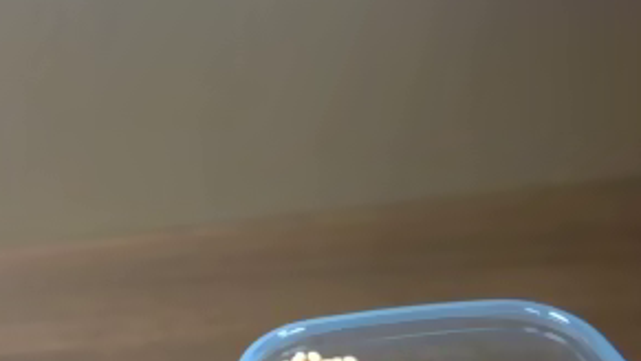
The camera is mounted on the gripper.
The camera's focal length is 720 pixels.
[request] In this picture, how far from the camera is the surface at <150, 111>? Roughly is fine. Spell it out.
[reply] twenty-three inches
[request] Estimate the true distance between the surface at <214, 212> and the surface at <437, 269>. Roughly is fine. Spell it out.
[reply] eight inches
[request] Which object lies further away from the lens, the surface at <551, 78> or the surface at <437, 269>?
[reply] the surface at <551, 78>
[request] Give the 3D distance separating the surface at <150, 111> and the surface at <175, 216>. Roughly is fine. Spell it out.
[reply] four inches
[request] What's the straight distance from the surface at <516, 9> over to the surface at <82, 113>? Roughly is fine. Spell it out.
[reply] fourteen inches
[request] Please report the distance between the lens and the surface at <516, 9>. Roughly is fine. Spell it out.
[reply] twenty-four inches
